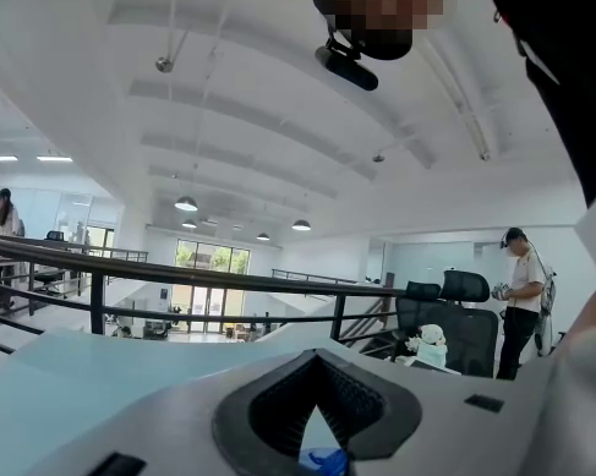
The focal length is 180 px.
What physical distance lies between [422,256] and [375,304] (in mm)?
2029

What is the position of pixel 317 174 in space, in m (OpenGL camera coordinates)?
(0.527, 1.668, -4.788)

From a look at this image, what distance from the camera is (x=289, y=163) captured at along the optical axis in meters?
4.411

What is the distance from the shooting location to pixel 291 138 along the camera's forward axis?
339.1cm

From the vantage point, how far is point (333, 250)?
551.5cm

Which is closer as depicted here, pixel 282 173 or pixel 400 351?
pixel 400 351

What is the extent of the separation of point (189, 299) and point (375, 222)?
6620mm

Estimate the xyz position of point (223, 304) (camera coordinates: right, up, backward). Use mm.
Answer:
(-2713, -2406, -6060)

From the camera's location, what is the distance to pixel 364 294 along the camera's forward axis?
51.23 inches

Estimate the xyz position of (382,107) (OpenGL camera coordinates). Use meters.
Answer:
(1.354, 2.059, -2.544)

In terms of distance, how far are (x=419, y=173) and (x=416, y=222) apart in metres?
1.147

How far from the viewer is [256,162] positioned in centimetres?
435.9

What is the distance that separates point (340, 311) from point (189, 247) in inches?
229.57

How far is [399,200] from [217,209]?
548.3 cm

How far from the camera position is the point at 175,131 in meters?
3.132

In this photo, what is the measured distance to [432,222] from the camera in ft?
12.483

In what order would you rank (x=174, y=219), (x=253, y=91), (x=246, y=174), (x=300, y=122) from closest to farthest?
(x=253, y=91) → (x=300, y=122) → (x=246, y=174) → (x=174, y=219)

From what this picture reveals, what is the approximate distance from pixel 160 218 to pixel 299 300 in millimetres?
5401

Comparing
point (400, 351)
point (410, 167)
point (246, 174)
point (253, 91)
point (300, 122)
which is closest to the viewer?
point (400, 351)

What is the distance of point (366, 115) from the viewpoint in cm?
251.4

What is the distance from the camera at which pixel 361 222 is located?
499.2 centimetres

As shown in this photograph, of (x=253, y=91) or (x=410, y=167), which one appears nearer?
(x=253, y=91)

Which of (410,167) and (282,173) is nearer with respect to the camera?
(410,167)
